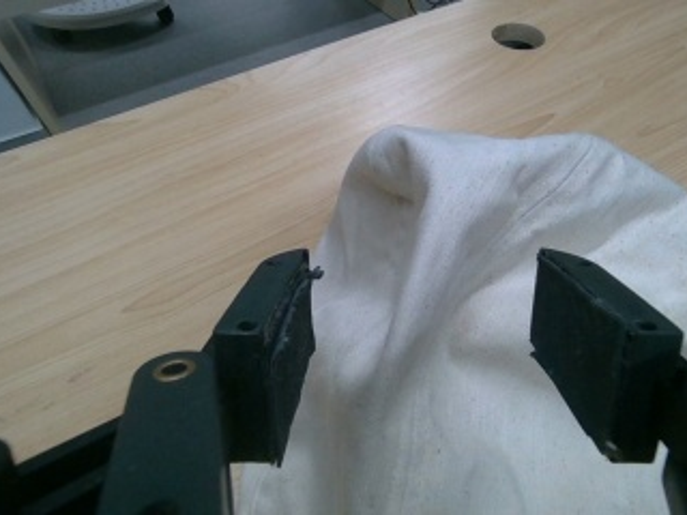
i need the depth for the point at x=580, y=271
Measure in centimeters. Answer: 8.8 centimeters.
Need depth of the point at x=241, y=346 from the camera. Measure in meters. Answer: 0.073 meters.
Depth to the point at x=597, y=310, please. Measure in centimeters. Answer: 7.6 centimeters.
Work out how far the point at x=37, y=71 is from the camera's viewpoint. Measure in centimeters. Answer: 153.1 centimeters.
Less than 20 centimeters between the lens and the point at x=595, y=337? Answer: Yes.
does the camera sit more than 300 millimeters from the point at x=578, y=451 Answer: No.
